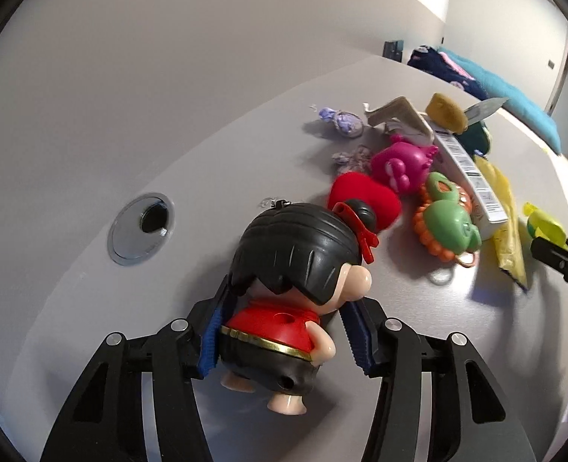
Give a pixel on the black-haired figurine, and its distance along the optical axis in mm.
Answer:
(286, 286), 83 mm

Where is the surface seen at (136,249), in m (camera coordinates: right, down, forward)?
(-0.108, 0.014, 0.144)

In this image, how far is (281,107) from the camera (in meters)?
0.236

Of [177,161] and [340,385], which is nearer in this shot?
[340,385]

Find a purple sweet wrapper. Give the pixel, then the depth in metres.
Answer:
(343, 119), 0.196 metres

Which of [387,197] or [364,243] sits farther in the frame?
[387,197]

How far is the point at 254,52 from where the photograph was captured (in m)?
0.184

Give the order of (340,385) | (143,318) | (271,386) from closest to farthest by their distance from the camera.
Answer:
(271,386)
(340,385)
(143,318)

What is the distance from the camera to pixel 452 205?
0.389 feet

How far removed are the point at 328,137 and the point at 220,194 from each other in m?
0.113

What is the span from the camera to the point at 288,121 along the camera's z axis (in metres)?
0.219

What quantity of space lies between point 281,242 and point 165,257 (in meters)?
0.096

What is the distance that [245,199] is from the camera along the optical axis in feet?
0.538

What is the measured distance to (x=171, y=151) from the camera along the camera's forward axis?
0.183 m

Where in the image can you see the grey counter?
(99, 327)

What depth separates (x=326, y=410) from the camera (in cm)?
9.0

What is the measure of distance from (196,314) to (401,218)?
0.468 feet

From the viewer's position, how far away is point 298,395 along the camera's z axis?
69mm

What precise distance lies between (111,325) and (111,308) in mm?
13

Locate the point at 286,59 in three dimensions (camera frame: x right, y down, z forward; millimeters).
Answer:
(3, -206, 224)
